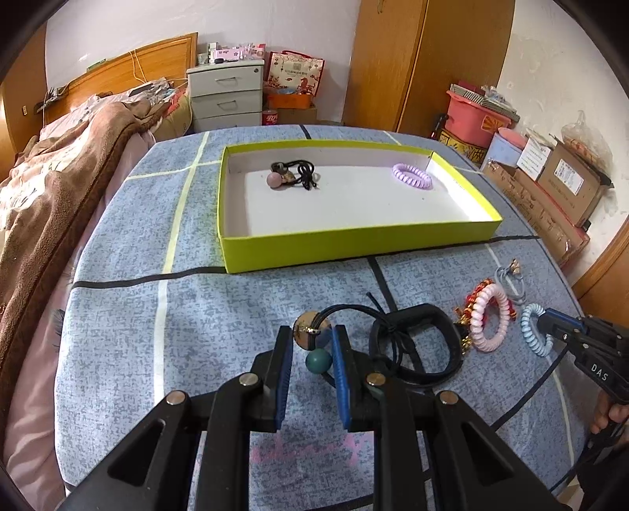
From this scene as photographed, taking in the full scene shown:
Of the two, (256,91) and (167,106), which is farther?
(256,91)

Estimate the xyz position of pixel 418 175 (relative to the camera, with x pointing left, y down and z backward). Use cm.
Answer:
(-14.4, -12.6, -28.2)

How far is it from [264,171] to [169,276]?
0.512 feet

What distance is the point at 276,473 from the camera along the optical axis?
8.9 centimetres

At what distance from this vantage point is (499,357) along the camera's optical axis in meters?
0.139

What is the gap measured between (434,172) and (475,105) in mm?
828

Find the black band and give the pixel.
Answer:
[409, 346]

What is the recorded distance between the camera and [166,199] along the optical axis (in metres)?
0.207

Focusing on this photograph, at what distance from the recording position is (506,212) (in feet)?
0.903

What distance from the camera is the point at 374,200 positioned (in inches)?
9.12

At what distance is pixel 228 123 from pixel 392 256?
1.294 meters

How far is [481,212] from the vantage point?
226mm

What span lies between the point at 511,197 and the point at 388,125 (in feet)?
2.322

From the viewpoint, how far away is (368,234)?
16.2 cm

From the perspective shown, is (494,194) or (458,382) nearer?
(458,382)

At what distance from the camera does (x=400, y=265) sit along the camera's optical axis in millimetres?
183

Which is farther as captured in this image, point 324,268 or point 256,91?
point 256,91

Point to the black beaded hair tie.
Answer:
[314, 334]

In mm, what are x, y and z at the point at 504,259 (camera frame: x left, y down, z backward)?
(-219, -13, -209)
